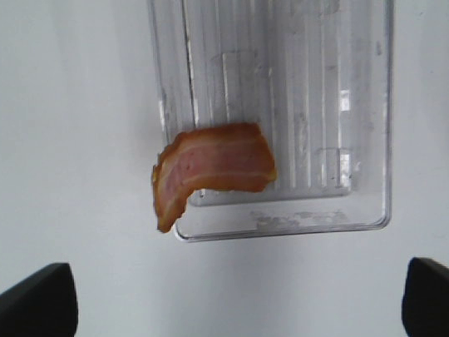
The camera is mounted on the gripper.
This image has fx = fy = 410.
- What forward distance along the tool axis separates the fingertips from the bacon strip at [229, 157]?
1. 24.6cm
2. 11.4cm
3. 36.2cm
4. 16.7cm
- 4
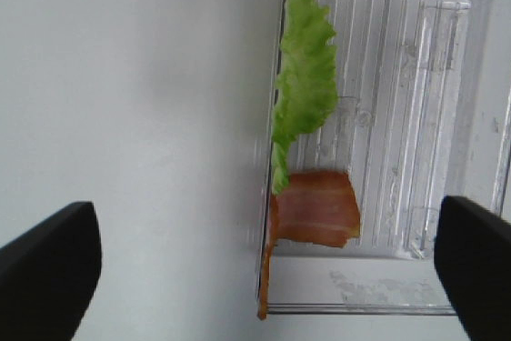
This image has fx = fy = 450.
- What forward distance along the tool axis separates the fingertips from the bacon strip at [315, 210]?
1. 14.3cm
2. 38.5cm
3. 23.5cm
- 1
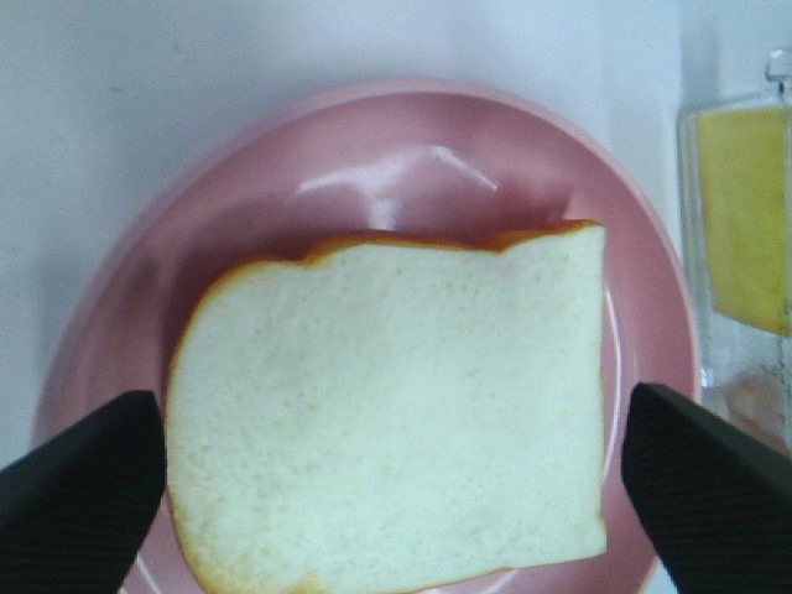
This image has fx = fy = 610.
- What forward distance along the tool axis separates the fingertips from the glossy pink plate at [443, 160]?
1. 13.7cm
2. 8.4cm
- 2
